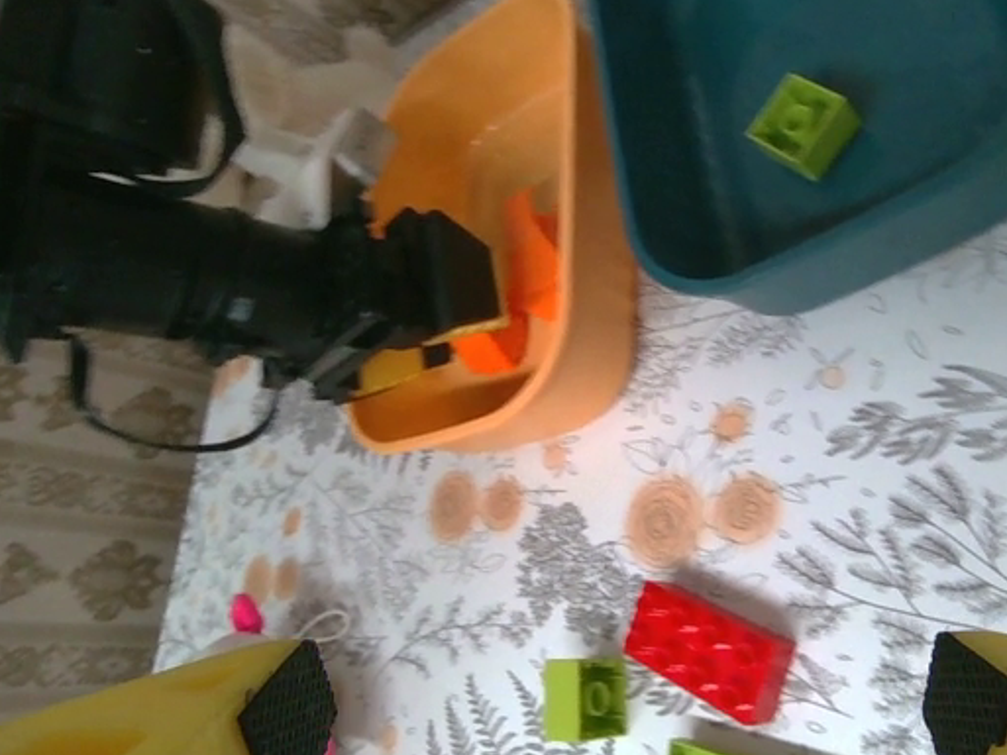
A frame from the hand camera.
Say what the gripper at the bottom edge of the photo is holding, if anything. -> Nothing; its jaws are open.
How big is the thing located at x=709, y=652 along its longest side (centimeters)? Number only. -> 6.5
Any idea how wide the thing located at x=709, y=652 is (centimeters)? Number only. -> 3.5
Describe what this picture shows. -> Toy bricks lie on a floral-patterned surface and in a teal bin, while a black robot arm reaches into an orange bin beside it.
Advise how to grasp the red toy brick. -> Grip it firmly across its two long sides.
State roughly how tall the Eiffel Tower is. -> About 330 metres.
